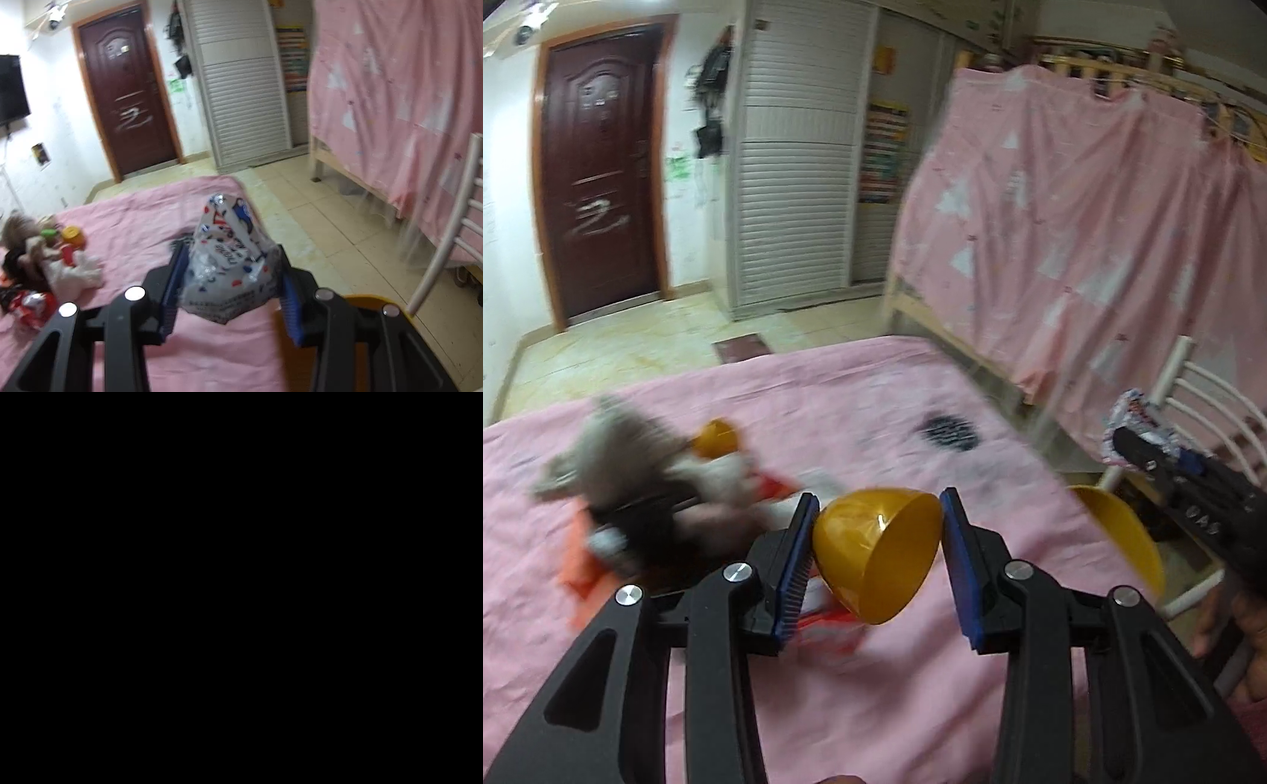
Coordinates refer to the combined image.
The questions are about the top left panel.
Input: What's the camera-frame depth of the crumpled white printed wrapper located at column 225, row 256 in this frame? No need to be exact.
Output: 10 centimetres
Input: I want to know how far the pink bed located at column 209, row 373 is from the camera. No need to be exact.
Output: 13 centimetres
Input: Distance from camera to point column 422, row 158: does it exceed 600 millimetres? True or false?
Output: true
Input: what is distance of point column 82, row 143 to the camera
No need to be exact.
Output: 219 centimetres
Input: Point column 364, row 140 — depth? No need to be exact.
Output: 116 centimetres
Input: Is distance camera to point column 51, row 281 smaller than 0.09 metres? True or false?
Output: false
